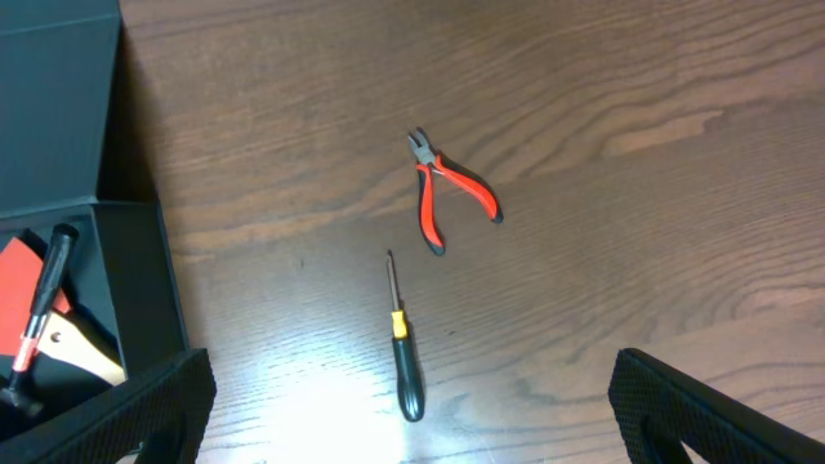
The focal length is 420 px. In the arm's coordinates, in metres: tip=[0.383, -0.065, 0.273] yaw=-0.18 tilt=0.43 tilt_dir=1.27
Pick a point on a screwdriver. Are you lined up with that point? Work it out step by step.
Screwdriver: at (410, 384)
Going straight down, the gripper lands at: (393, 268)
Offset right in the picture ~ 0.015 m
Offset up in the picture ~ -0.102 m
Picture right, in the arm's axes = (cos(yaw), sin(yaw)) = (cos(-0.18), sin(-0.18)) = (0.984, -0.179)
Picture up, in the arm's axes = (-sin(yaw), cos(yaw)) = (0.179, 0.984)
Move = offset right * picture right + offset up * picture up = 0.015 * (0.984, -0.179) + (-0.102) * (0.179, 0.984) = (-0.003, -0.103) m
Goal = tip + move = (0.383, -0.065) + (-0.003, -0.103) = (0.380, -0.168) m
Length of the move = sqrt((-0.003)**2 + (-0.103)**2) = 0.103 m
Lined up (within 0.02 m)? 0.103 >= 0.02, so no
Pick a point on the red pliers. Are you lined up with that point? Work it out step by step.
Red pliers: at (433, 161)
Going straight down, the gripper lands at: (393, 268)
Offset right in the picture ~ 0.034 m
Offset up in the picture ~ 0.095 m
Picture right, in the arm's axes = (cos(yaw), sin(yaw)) = (cos(-0.18), sin(-0.18)) = (0.984, -0.179)
Picture up, in the arm's axes = (-sin(yaw), cos(yaw)) = (0.179, 0.984)
Move = offset right * picture right + offset up * picture up = 0.034 * (0.984, -0.179) + 0.095 * (0.179, 0.984) = (0.050, 0.087) m
Goal = tip + move = (0.383, -0.065) + (0.050, 0.087) = (0.433, 0.022) m
Length of the move = sqrt(0.050**2 + 0.087**2) = 0.100 m
Lined up (within 0.02 m)? 0.100 >= 0.02, so no
